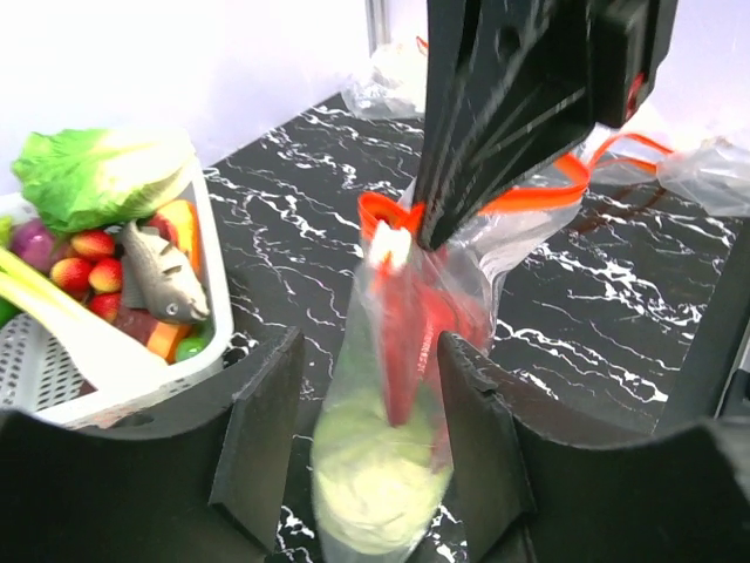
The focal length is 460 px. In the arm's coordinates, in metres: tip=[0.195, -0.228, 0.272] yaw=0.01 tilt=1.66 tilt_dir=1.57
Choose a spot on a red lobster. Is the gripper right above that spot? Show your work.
Red lobster: pixel (410, 329)
Where the gripper would land: below the image
Error right in the image ≈ 0.013 m
Error up in the image ≈ 0.024 m
Image right, in the arm's axes = (cos(yaw), sin(yaw)) = (cos(0.01), sin(0.01)) = (1.000, 0.010)
Image up, in the arm's axes = (-sin(yaw), cos(yaw)) = (-0.010, 1.000)
Move = error right · image right + error up · image up = 0.013 · (1.000, 0.010) + 0.024 · (-0.010, 1.000) = (0.013, 0.024) m
New position = tip + move = (0.195, -0.228) + (0.013, 0.024) = (0.208, -0.204) m
Length of the move = √(0.013² + 0.024²) = 0.027 m
Lined up (within 0.02 m)? 0.027 ≥ 0.02, so no
